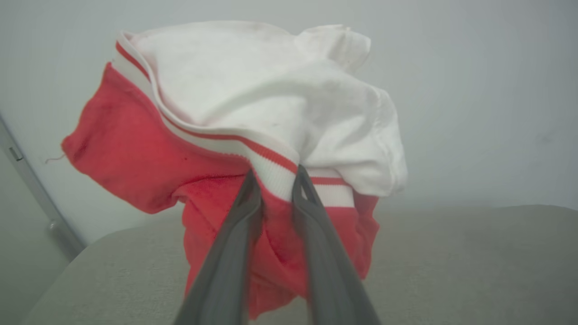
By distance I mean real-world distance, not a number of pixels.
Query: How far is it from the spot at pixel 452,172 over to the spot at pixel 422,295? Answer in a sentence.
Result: The spot at pixel 422,295 lies at a distance from the spot at pixel 452,172 of about 41.2 cm.
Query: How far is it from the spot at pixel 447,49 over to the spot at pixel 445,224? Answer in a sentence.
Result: The spot at pixel 445,224 lies at a distance from the spot at pixel 447,49 of about 36.5 cm.
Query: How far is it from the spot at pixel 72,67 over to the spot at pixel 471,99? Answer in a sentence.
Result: The spot at pixel 471,99 lies at a distance from the spot at pixel 72,67 of about 89.1 cm.
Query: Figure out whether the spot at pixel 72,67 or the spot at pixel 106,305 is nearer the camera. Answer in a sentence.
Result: Comparing the spot at pixel 106,305 and the spot at pixel 72,67, the smaller distance from the camera belongs to the spot at pixel 106,305.
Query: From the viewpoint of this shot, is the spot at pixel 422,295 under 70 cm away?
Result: yes
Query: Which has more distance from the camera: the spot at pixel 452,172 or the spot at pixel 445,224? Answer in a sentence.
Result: Out of the spot at pixel 445,224 and the spot at pixel 452,172, the one further from the camera is the spot at pixel 452,172.
